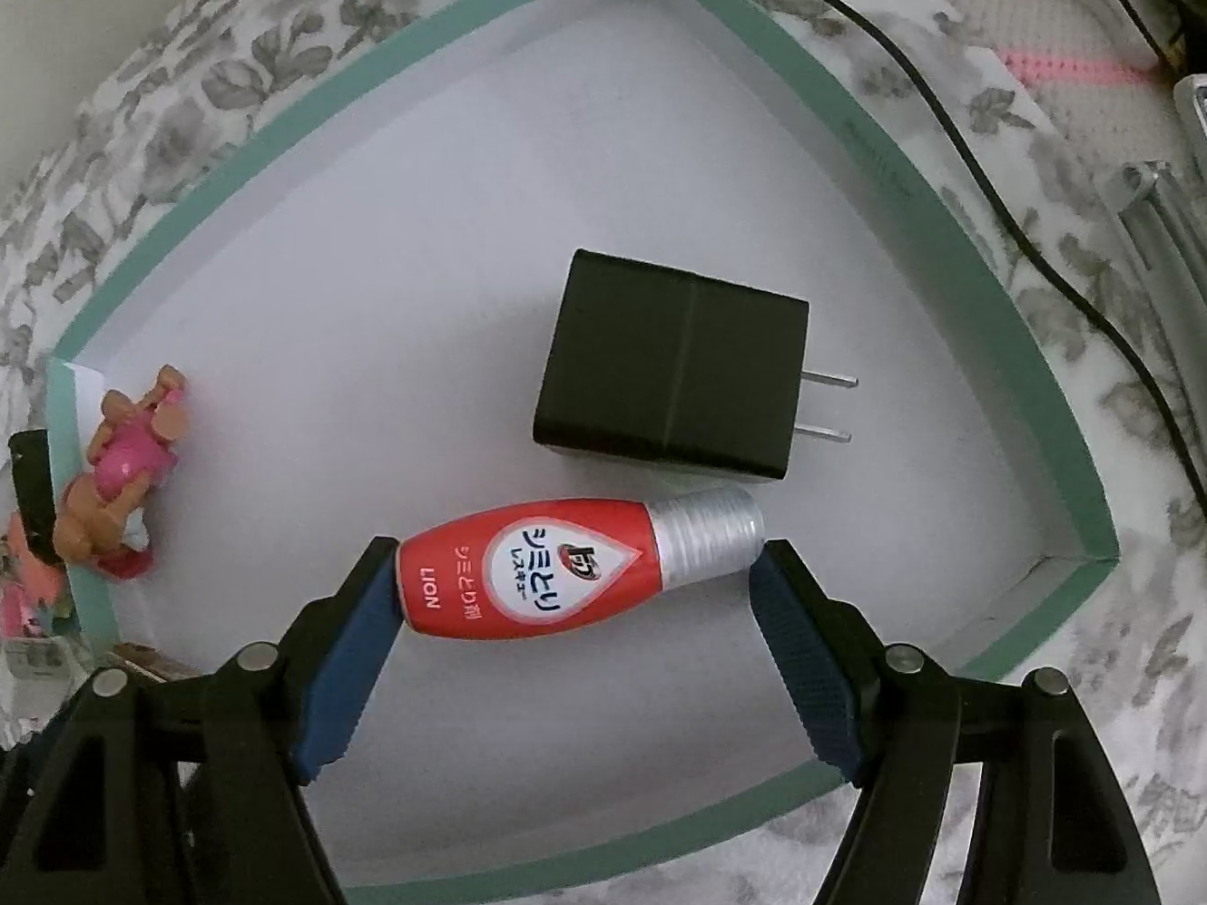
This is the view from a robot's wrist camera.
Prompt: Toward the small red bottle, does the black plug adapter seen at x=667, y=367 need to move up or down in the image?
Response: down

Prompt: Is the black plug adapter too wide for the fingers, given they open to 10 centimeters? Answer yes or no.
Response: no

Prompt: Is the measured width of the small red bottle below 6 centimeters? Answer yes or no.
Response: yes

